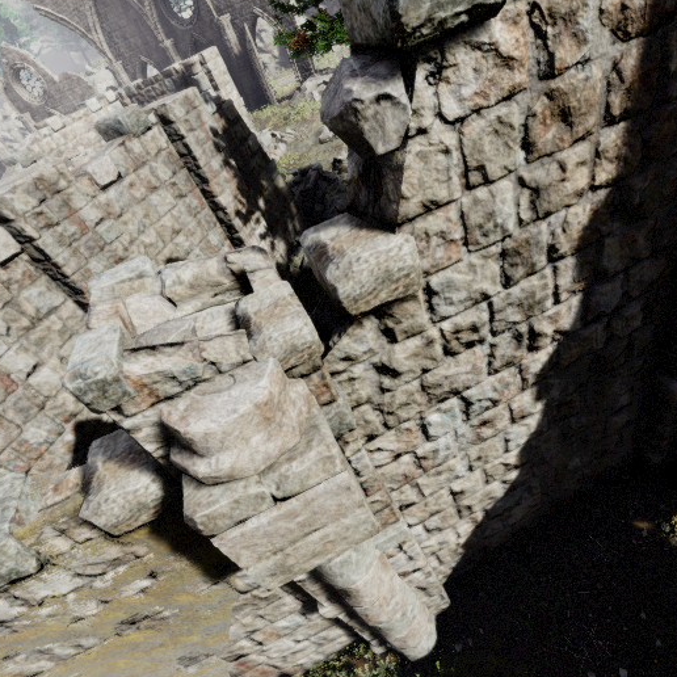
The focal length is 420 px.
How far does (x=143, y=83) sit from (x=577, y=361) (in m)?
21.8

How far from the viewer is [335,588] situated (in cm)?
425

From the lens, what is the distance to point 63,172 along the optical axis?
6821 mm

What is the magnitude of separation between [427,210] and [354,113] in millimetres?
777

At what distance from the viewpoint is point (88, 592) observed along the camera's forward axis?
3.81 metres

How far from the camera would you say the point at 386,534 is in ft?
14.1

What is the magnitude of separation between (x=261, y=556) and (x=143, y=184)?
808 centimetres

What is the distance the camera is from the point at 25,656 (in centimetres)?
404

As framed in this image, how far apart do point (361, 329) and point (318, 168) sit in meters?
13.6

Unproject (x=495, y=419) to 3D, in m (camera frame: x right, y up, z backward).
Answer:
(1.71, -0.88, -4.44)

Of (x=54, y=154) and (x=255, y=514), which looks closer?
(x=255, y=514)

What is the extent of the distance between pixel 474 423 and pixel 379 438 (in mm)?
1114

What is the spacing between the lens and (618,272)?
3846 millimetres

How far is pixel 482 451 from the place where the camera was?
4697 millimetres

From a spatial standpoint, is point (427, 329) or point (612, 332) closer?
point (427, 329)

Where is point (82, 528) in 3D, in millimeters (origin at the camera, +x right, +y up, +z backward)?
(-2011, -1504, -3379)

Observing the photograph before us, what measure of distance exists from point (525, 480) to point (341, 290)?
4.23 m

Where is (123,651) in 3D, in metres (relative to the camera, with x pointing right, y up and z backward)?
(-2.28, -3.35, -4.50)

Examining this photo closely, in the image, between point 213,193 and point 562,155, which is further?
point 213,193

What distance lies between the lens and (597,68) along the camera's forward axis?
2728 mm

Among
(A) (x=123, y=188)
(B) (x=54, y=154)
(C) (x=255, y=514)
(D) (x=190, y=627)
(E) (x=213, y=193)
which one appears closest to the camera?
(C) (x=255, y=514)

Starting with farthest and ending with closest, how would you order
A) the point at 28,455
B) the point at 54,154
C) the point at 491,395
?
the point at 54,154 → the point at 28,455 → the point at 491,395

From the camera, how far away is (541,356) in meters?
4.13
